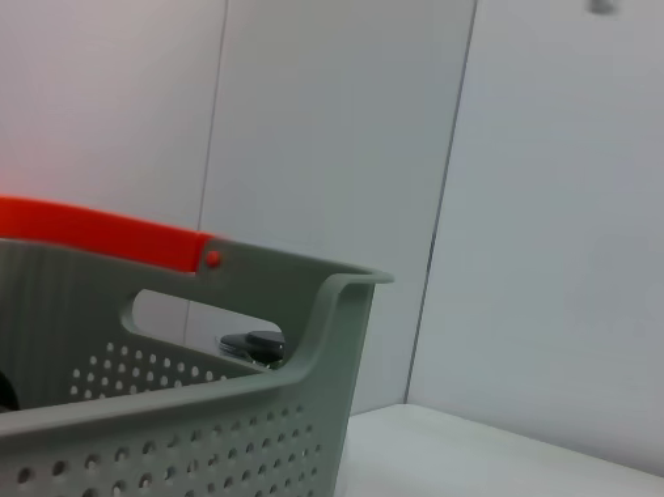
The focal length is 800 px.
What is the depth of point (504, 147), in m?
0.897
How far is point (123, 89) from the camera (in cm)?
51.8
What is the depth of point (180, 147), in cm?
57.0
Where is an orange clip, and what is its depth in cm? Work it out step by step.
Pixel: (83, 224)
Edge pixels: (82, 248), (88, 208)
Span in the image = √((88 - 82)² + (248 - 208)²) = 40 px
Actual span ≈ 2.3 cm
Distance from the camera = focal length · actual span / span in the image = 800 · 2.3 / 40 = 46.0 cm
